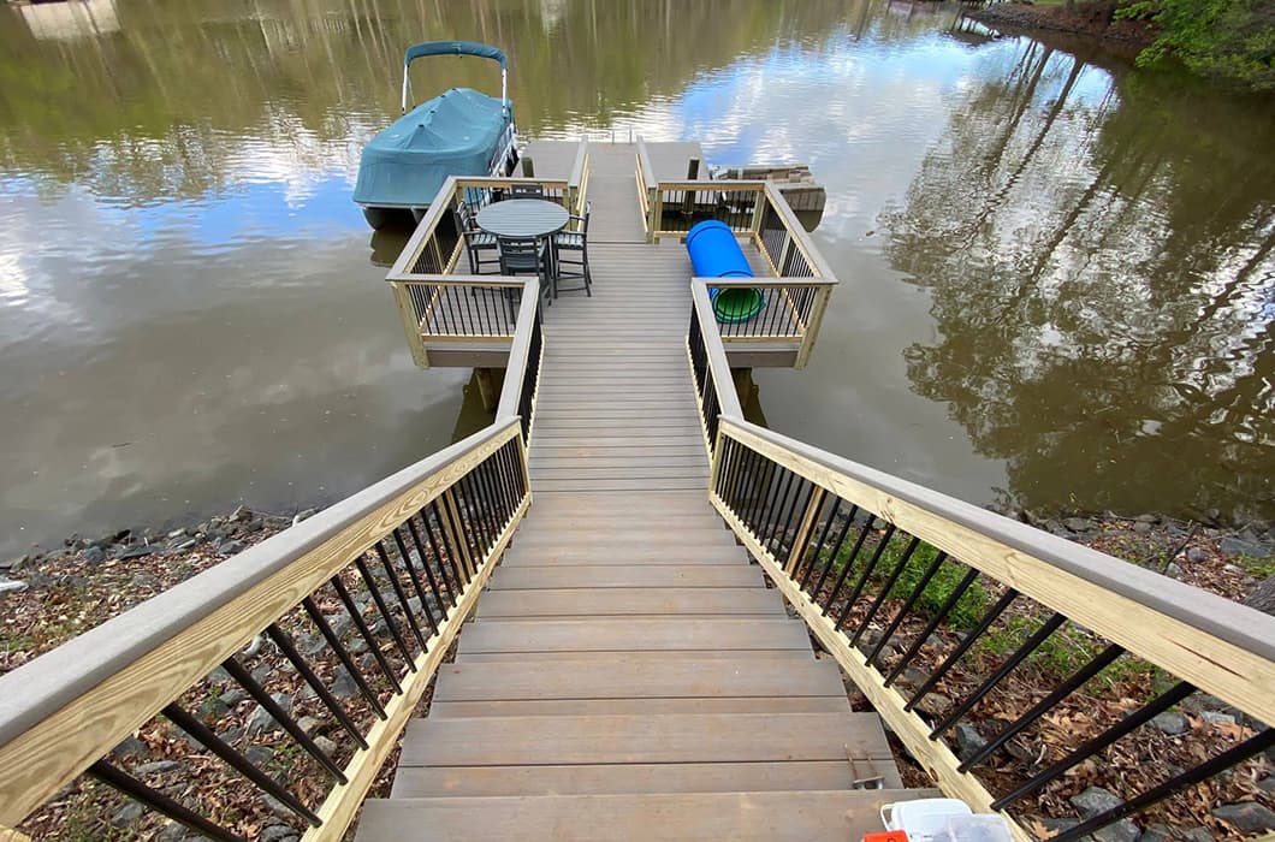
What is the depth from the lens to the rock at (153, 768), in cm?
259.6
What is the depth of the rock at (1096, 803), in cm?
212.9
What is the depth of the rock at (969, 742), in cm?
245.1
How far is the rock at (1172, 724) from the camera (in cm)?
257.6
